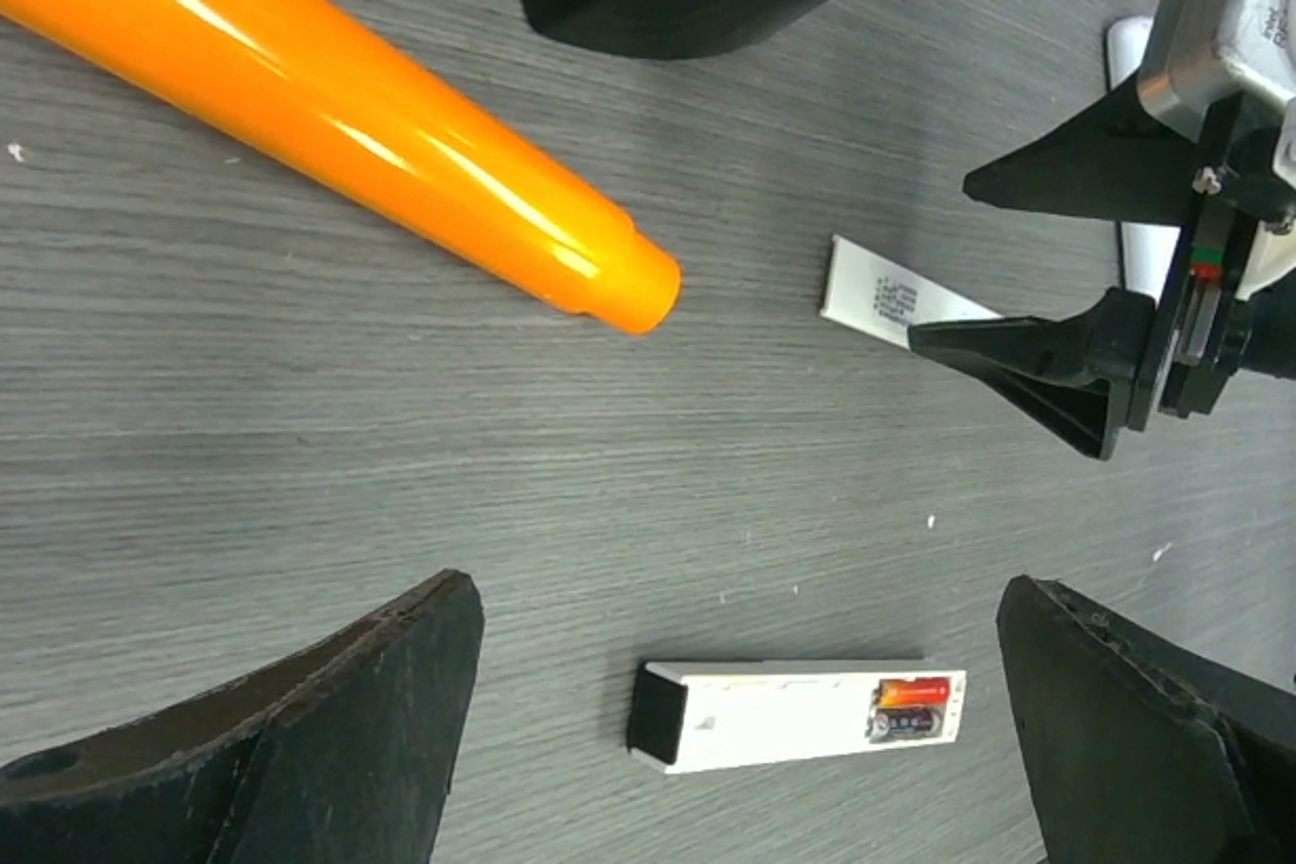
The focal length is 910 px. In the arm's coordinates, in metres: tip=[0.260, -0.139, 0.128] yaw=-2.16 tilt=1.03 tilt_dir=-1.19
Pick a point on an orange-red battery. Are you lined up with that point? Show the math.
Orange-red battery: pixel (899, 690)
Where the gripper would land if lowered straight down: (442, 520)
Offset right in the image: about 0.164 m
Offset up in the image: about -0.076 m
Image right, in the arm's axes = (cos(yaw), sin(yaw)) = (cos(-2.16), sin(-2.16)) = (-0.556, -0.831)
Image up, in the arm's axes = (-sin(yaw), cos(yaw)) = (0.831, -0.556)
Move = offset right * image right + offset up * image up = 0.164 * (-0.556, -0.831) + (-0.076) * (0.831, -0.556) = (-0.154, -0.094) m
Goal = tip + move = (0.260, -0.139) + (-0.154, -0.094) = (0.106, -0.233) m
Distance to move = sqrt((-0.154)^2 + (-0.094)^2) = 0.180 m
Lined up (within 0.02 m)? 0.180 >= 0.02, so no
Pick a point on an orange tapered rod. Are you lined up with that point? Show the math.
Orange tapered rod: pixel (230, 43)
Where the gripper would land if lowered straight down: (442, 520)
Offset right in the image: about -0.054 m
Offset up in the image: about 0.096 m
Image right, in the arm's axes = (cos(yaw), sin(yaw)) = (cos(-2.16), sin(-2.16)) = (-0.556, -0.831)
Image up, in the arm's axes = (-sin(yaw), cos(yaw)) = (0.831, -0.556)
Move = offset right * image right + offset up * image up = -0.054 * (-0.556, -0.831) + 0.096 * (0.831, -0.556) = (0.110, -0.009) m
Goal = tip + move = (0.260, -0.139) + (0.110, -0.009) = (0.370, -0.148) m
Distance to move = sqrt(0.110^2 + (-0.009)^2) = 0.110 m
Lined up (within 0.02 m)? 0.110 >= 0.02, so no
